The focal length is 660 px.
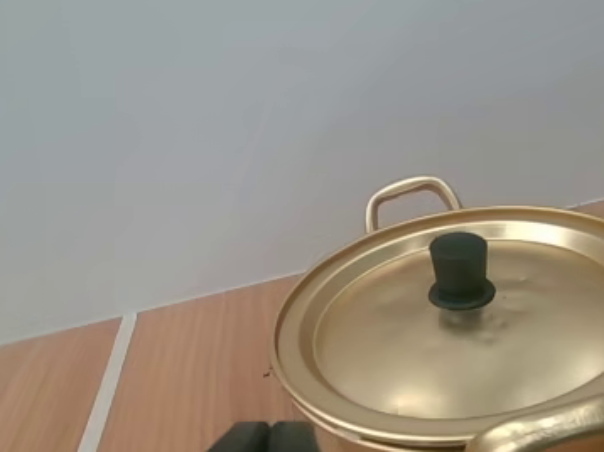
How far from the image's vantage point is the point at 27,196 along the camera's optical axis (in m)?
0.459

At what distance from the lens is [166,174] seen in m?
0.458

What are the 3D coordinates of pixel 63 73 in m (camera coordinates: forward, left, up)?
(0.423, 0.147, 0.094)

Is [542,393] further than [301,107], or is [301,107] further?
[301,107]

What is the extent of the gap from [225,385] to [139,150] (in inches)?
6.63

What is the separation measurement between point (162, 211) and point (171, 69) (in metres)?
0.100

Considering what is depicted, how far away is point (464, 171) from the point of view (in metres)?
0.470

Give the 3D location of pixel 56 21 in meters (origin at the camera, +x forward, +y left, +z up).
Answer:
(0.409, 0.145, 0.121)

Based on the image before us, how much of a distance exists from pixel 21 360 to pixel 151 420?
156 millimetres

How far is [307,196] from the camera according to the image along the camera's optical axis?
47.2 cm

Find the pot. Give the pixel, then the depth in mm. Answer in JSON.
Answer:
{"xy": [483, 390], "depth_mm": 220}

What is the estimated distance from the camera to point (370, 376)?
0.244 meters

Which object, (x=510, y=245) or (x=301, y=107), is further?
(x=301, y=107)

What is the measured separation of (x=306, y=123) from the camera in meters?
0.448

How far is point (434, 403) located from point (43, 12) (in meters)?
0.329

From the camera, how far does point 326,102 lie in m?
0.441

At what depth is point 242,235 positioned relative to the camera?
0.483 m
